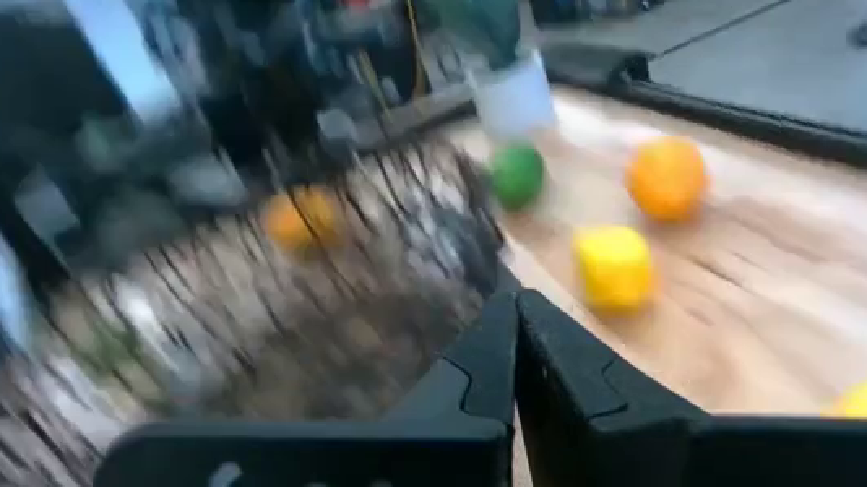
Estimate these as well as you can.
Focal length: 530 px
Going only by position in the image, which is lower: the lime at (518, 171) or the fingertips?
the fingertips
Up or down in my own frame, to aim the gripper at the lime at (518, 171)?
down
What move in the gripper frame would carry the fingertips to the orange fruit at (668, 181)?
right by 133 mm / down by 45 mm / forward by 260 mm
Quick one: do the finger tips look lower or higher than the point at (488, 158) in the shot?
lower
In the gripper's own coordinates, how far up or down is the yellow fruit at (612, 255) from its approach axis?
down by 70 mm
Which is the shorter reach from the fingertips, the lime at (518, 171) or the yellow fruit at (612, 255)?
the yellow fruit
